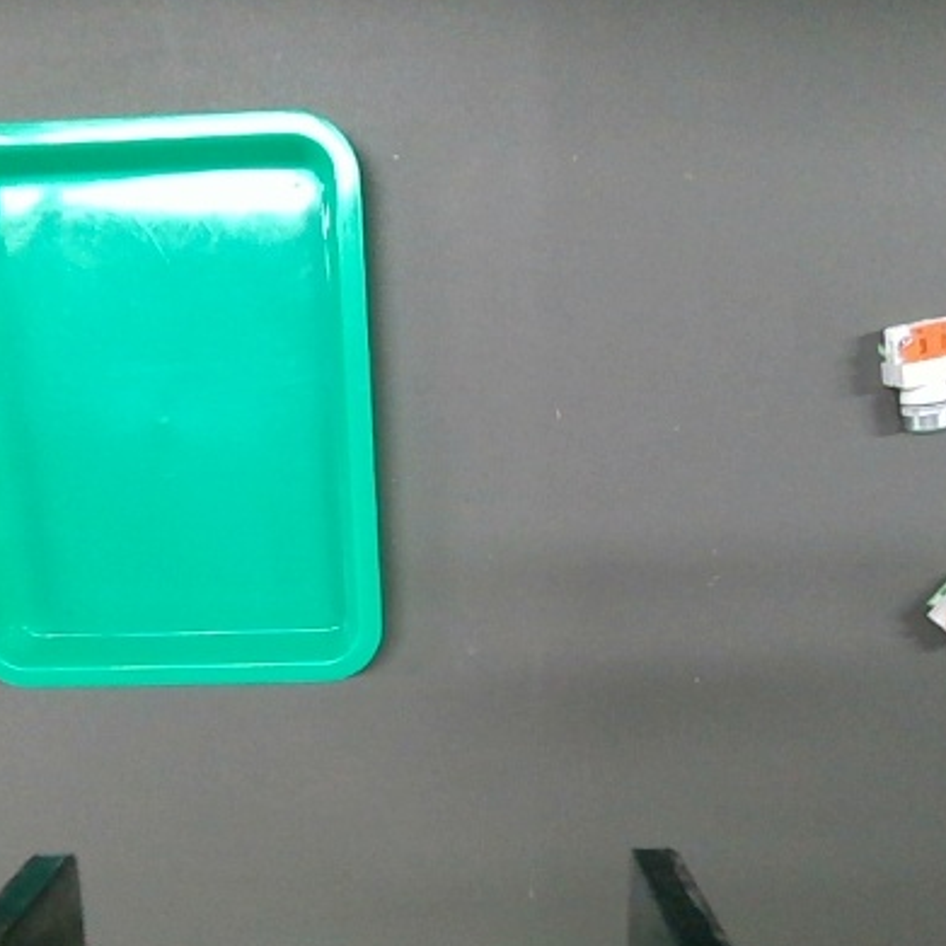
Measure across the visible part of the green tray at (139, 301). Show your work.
Physical size ~ 33.2 cm
Edges: (124, 118), (151, 684)
Size in the image = sqrt((151 - 124)**2 + (684 - 118)**2) = 567 px
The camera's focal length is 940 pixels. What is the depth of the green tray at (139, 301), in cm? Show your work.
Depth = focal length * physical size / size in the image = 940 * 33.2 / 567 = 55.0 cm
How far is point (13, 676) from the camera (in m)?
0.594
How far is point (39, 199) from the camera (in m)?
0.547
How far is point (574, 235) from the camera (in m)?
0.544
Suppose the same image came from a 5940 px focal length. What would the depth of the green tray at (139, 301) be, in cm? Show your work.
Depth = focal length * physical size / size in the image = 5940 * 33.2 / 567 = 347.8 cm
